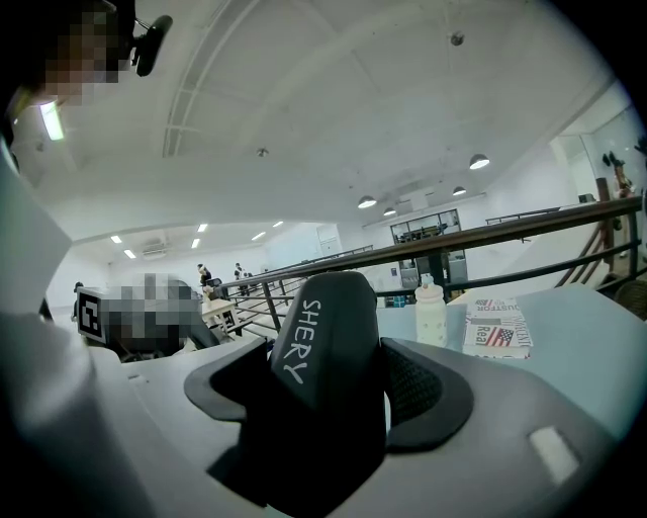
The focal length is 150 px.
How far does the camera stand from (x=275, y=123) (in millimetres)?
2195

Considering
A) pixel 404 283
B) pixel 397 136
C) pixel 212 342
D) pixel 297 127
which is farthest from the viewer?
pixel 404 283

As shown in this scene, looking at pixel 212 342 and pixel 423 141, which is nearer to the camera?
pixel 212 342

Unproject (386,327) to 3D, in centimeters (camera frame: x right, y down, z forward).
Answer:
(22.3, 22.7, 50.0)

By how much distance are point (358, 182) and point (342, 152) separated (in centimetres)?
165.8

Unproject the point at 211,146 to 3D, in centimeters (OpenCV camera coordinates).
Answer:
(-212.6, -222.7, 207.7)

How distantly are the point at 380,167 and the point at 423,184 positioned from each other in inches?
94.94

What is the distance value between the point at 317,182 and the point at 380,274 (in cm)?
595.9

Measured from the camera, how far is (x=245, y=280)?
1.669 meters

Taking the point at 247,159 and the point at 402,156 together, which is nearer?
the point at 247,159

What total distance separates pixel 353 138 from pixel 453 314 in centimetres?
401.3

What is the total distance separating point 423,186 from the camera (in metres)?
5.126

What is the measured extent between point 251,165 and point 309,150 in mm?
1412

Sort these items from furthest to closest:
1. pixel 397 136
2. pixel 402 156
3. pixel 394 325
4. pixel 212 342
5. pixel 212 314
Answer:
pixel 402 156 → pixel 397 136 → pixel 212 314 → pixel 212 342 → pixel 394 325

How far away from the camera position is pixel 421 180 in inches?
199.67

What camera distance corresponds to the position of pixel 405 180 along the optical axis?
497.6cm

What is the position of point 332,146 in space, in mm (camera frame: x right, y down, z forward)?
(193, -2799, 3116)

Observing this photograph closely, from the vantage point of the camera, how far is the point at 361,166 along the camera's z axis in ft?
13.214

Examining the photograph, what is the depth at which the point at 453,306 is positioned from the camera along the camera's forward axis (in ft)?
1.551

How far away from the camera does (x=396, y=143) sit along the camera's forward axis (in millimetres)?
3126

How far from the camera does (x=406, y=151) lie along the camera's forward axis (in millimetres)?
3421

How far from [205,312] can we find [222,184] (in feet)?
8.468

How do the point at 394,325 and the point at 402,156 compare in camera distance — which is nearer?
the point at 394,325
